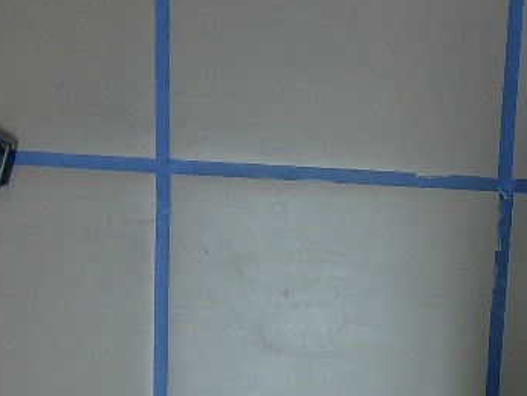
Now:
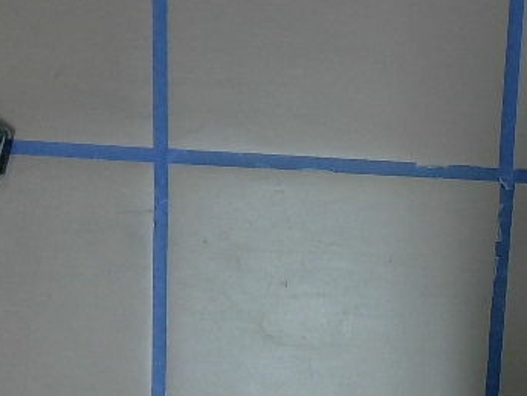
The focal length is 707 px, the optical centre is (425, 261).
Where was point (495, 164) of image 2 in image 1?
[495, 174]
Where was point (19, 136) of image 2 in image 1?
[22, 147]
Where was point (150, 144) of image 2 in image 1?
[152, 155]
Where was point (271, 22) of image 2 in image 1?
[272, 34]
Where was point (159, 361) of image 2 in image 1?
[161, 370]
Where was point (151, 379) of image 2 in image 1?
[153, 388]
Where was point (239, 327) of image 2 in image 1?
[240, 337]
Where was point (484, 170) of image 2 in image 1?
[484, 180]
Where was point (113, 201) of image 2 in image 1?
[115, 211]
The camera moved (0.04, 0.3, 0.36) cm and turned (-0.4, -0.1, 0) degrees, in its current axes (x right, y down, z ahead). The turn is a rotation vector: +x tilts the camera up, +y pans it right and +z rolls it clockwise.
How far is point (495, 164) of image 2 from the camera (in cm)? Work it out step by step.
Same point in image 1: (495, 174)
Lens distortion: small
Corrected for the turn = (495, 174) rotated by (0.4, 0.1, 0) degrees = (496, 169)
Disparity in y = 169 − 164 = 5 px, too small to triangulate
Depth by eye ≈ 49.0 cm
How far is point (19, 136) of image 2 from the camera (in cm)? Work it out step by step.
Same point in image 1: (22, 147)
Lens distortion: small
Corrected for the turn = (22, 147) rotated by (0.4, 0.1, 0) degrees = (23, 142)
Disparity in y = 142 − 136 = 6 px, too small to triangulate
Depth by eye ≈ 48.4 cm
